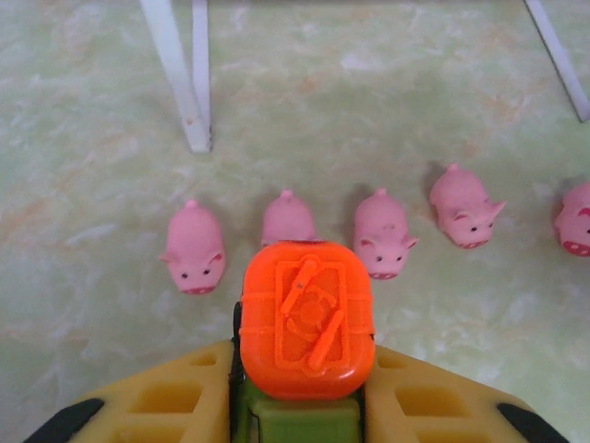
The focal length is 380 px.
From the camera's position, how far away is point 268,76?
0.274 meters

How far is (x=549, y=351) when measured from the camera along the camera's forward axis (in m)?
0.210

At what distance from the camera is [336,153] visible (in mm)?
252

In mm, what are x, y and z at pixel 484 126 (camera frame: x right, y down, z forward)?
(137, -69, 269)

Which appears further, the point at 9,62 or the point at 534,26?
the point at 534,26

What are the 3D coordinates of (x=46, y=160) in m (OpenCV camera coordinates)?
(-0.159, -0.039, 0.237)

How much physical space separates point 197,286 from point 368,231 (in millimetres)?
96

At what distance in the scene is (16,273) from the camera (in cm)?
20.8

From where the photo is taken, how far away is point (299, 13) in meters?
0.301

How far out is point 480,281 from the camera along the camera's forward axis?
0.224m

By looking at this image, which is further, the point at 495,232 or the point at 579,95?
the point at 579,95

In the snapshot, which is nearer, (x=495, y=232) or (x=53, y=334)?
(x=53, y=334)

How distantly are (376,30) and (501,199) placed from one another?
0.539 ft

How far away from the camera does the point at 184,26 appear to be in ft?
0.946

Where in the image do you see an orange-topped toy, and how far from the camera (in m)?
(307, 318), 0.070 m

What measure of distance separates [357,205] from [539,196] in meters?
0.125

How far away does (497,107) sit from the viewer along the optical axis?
0.277 m

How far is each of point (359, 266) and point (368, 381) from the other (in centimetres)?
2.2
